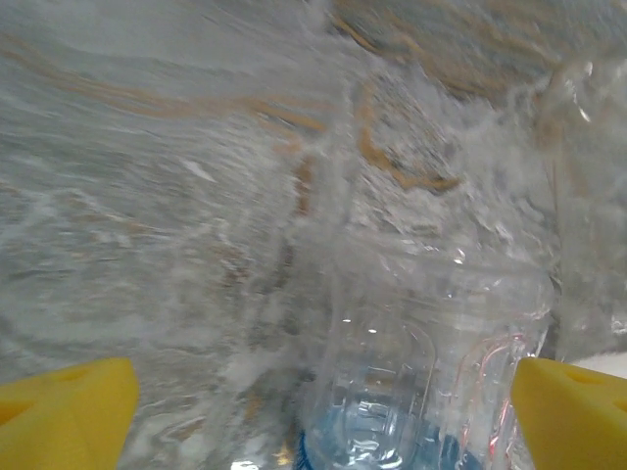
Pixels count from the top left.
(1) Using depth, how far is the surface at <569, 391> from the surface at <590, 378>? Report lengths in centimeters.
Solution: About 0.8 centimeters.
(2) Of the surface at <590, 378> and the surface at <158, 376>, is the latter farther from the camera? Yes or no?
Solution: Yes.
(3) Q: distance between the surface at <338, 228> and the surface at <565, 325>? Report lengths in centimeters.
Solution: About 10.5 centimeters.
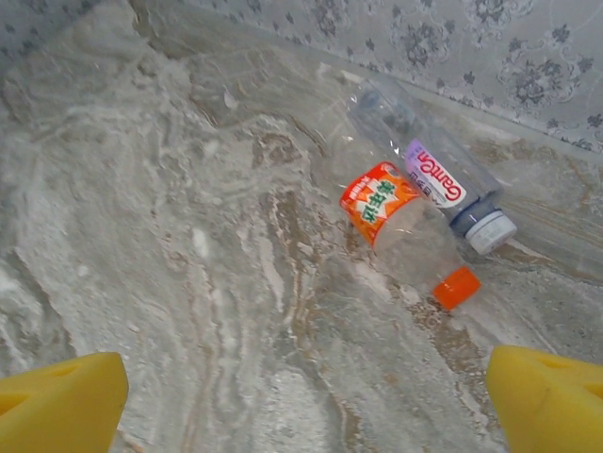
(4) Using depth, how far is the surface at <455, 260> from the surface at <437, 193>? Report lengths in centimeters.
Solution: About 5.1 centimeters.
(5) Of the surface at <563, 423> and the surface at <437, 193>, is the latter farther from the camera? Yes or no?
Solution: Yes.
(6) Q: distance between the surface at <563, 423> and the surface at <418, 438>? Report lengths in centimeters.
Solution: About 20.3 centimeters.
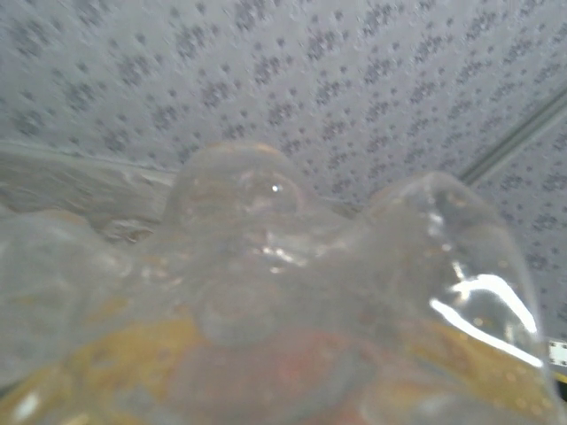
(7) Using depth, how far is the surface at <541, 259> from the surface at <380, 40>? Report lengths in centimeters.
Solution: About 56.7 centimeters.
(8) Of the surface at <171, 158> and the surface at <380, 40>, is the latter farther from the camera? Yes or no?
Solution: No.
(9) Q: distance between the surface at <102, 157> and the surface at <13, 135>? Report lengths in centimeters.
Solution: About 11.8 centimeters.
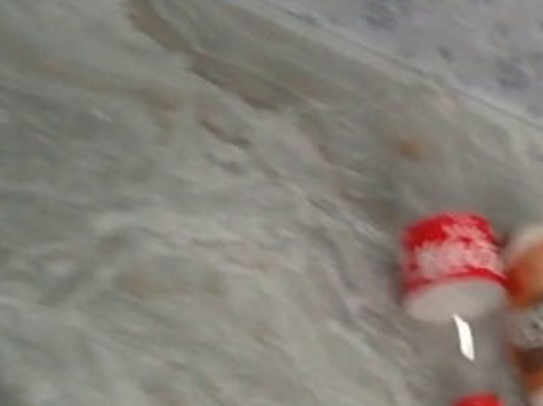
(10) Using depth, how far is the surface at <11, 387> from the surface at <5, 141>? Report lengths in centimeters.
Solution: About 15.6 centimeters.
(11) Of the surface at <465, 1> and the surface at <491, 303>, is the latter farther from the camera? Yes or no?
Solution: No.
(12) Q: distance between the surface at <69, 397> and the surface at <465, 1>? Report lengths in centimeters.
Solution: About 37.5 centimeters.
